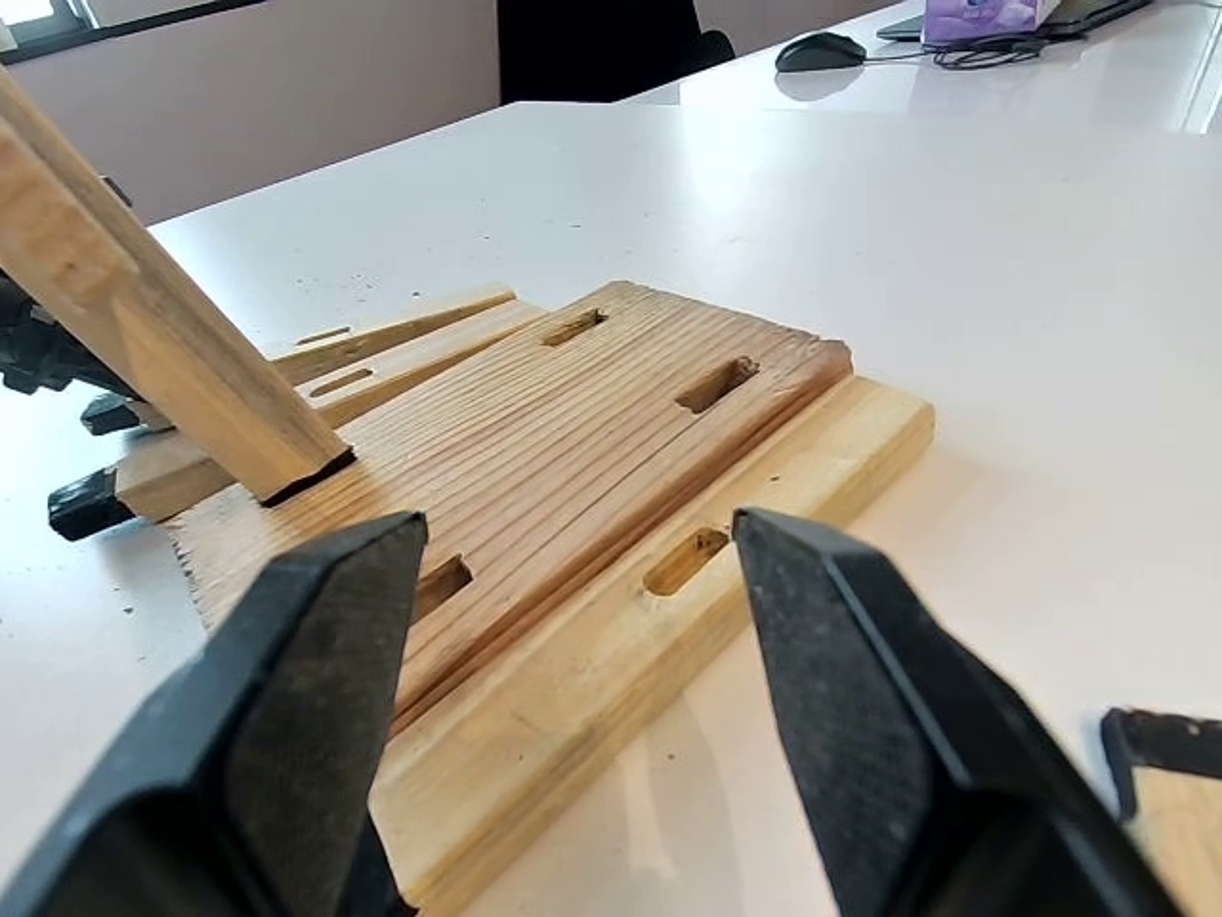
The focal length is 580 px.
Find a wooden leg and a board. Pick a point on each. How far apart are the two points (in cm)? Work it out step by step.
Wooden leg: pixel (83, 256), depth ≈ 15.2 cm
Board: pixel (499, 759), depth ≈ 12.3 cm
Gap in the image plane ≈ 16.5 cm
Depth gap = 15.2 - 12.3 = 2.9 cm
Total distance = √(gap in the image plane² + depth gap²) = √(16.5² + 2.9²) = 16.8 cm
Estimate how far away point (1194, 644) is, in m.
0.144
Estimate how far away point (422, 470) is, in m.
0.197
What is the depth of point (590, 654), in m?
0.136
